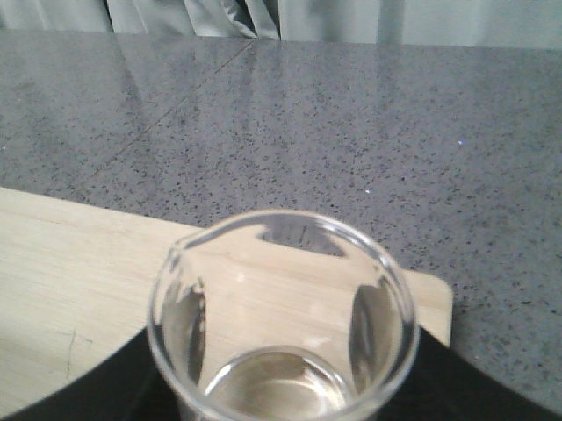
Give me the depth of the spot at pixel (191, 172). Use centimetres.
27.6
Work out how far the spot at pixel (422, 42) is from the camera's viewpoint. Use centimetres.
45.8
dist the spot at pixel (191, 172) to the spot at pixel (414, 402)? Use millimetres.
226
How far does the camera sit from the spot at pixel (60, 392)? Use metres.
0.069
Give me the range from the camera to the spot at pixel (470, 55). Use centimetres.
40.1
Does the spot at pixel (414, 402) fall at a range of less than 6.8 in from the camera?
Yes.
